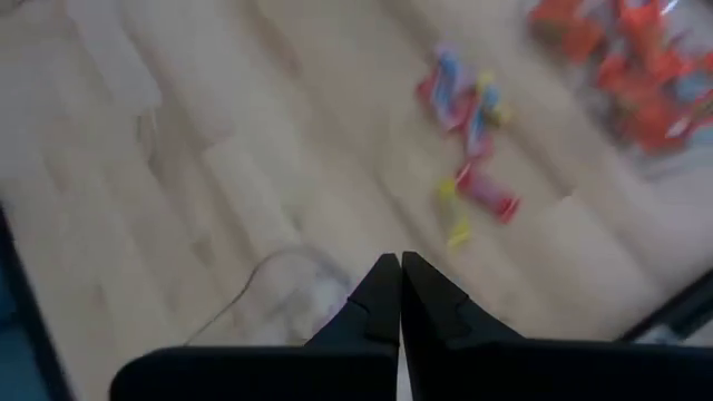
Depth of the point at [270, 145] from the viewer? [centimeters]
36.2 cm

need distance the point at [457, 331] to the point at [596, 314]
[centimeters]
31.3 cm

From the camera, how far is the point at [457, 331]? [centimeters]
6.1 cm

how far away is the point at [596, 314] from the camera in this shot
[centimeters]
30.3 cm

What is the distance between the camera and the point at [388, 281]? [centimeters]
8.2 cm

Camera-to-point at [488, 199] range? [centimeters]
32.8 cm

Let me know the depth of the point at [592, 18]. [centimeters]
33.6 cm

